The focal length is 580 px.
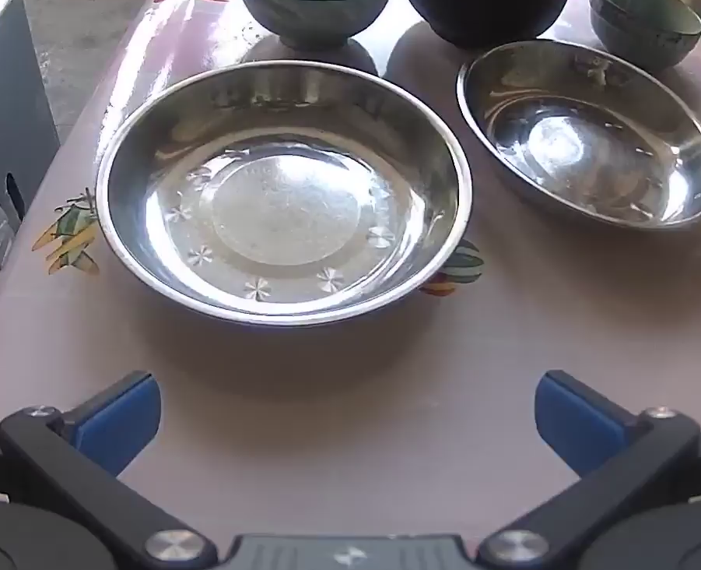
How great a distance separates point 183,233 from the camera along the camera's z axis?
30.7cm

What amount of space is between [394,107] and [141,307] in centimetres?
18.5

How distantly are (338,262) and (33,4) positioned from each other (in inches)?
66.83

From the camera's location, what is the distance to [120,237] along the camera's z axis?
0.263 m

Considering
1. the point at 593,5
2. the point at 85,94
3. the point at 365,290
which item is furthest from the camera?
the point at 85,94

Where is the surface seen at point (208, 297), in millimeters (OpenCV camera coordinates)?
(-70, 7, 280)

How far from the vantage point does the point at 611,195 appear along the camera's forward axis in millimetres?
354

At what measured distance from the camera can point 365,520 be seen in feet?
0.744

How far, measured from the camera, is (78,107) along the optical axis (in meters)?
1.145

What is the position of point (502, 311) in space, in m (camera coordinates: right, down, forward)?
(0.079, 0.015, 0.294)

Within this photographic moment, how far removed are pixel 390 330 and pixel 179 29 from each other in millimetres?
337

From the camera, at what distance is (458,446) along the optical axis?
0.249 metres

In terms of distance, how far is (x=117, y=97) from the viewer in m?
0.389

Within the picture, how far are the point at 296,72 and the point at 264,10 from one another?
72 mm

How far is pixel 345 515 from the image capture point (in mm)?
227

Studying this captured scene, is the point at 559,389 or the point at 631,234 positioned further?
the point at 631,234

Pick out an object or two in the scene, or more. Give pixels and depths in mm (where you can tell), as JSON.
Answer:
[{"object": "pink table", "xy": [343, 411], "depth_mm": 255}, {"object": "large steel dish", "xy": [285, 193], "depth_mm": 330}, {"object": "small green bowl", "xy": [646, 18]}]

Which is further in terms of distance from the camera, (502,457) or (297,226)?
(297,226)
